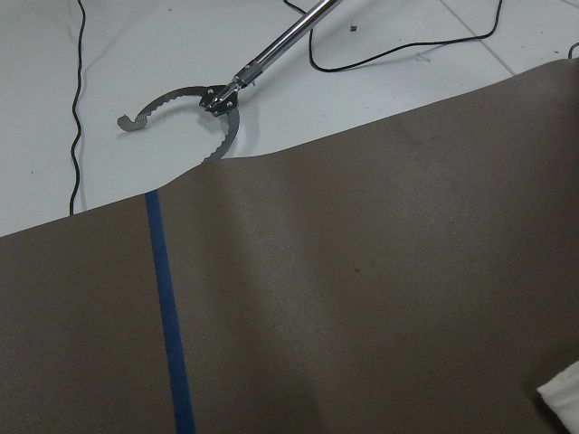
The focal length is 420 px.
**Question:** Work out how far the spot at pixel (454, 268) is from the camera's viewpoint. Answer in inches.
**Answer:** around 10.2 inches

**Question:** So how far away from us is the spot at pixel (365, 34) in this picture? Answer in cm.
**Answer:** around 56.9 centimetres

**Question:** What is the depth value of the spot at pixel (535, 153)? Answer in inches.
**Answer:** around 11.8 inches

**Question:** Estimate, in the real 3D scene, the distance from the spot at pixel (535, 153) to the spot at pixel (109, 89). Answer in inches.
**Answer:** around 20.2 inches

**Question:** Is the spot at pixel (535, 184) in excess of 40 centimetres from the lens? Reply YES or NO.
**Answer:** NO

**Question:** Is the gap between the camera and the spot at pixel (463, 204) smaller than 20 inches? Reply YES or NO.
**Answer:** YES

